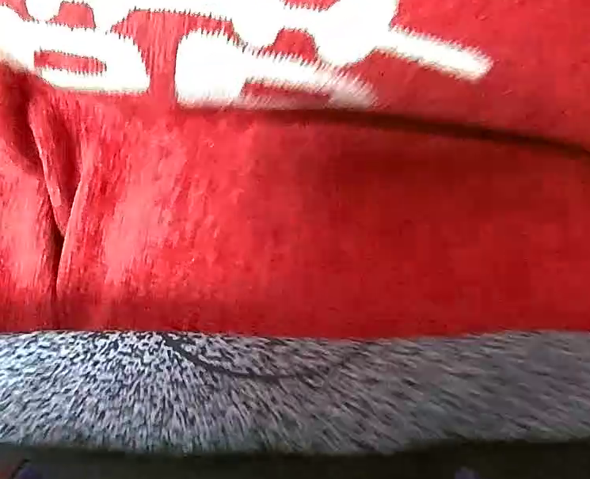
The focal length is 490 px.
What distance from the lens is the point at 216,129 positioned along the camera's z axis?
0.19 m

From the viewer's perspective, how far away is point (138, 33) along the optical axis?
138 mm

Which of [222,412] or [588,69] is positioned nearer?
[222,412]

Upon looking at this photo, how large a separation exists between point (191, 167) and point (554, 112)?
13.3 centimetres

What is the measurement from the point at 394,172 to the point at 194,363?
10.2cm

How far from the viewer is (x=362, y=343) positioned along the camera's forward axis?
11.3 centimetres

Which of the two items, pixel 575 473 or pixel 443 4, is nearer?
pixel 575 473

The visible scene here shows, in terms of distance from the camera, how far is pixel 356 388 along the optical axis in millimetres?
105

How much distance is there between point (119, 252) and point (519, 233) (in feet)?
0.47

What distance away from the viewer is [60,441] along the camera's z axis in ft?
0.34

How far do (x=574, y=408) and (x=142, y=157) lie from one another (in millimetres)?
167

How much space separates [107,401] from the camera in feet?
0.35

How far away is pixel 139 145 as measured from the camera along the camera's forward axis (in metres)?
0.18

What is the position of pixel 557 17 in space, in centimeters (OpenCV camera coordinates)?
(8.2, -7.2, 12.6)

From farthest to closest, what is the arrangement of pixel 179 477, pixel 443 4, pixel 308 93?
pixel 308 93 → pixel 443 4 → pixel 179 477

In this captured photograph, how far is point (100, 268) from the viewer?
0.537ft

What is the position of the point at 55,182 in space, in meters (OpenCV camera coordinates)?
(-0.090, -0.024, 0.171)

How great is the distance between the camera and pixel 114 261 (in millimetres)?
165

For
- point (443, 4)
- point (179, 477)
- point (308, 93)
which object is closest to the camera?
point (179, 477)

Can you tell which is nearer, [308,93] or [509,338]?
[509,338]

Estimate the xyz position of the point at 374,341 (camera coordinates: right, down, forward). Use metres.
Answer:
(0.019, 0.024, 0.113)

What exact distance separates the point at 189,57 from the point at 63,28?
4.3 cm

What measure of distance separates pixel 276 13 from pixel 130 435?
0.12 meters
